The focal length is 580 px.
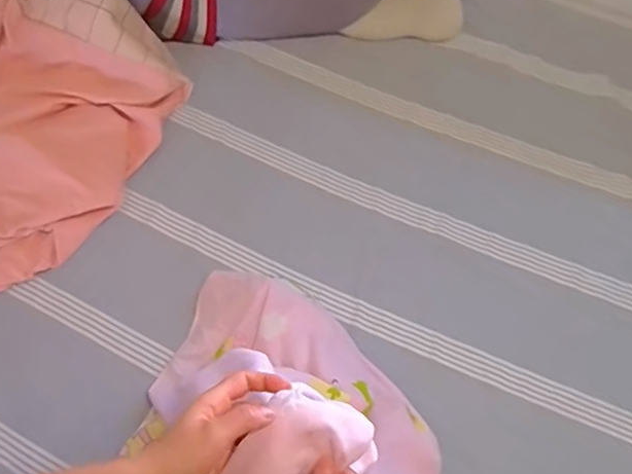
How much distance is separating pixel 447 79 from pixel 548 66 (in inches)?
7.93

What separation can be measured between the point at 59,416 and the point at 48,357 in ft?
0.354

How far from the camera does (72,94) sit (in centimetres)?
106.3

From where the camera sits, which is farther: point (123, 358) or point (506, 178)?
point (506, 178)

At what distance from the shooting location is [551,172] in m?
1.304

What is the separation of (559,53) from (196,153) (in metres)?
0.809

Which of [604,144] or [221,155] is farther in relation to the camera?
[604,144]

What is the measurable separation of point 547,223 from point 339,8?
614mm

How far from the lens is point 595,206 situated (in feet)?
4.140

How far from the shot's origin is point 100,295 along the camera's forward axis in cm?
120.4

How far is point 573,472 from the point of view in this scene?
43.05 inches

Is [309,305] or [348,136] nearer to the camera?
[309,305]

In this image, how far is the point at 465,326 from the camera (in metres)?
1.266

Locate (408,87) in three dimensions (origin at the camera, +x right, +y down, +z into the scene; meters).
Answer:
(0.188, -0.331, 1.348)

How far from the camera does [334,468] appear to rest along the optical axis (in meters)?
0.435

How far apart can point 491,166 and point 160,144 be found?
0.710 m

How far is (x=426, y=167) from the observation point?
1360 millimetres

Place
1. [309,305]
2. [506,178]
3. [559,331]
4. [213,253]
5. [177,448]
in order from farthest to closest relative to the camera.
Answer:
[506,178], [559,331], [213,253], [309,305], [177,448]

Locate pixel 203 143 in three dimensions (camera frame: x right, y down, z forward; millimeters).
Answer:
(-232, -188, 1130)

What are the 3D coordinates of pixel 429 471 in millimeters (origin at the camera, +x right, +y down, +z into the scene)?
(160, 353, 914)

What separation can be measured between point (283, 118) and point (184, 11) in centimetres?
32.4

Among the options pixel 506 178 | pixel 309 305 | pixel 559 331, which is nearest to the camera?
pixel 309 305

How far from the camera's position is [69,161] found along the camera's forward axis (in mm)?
1018
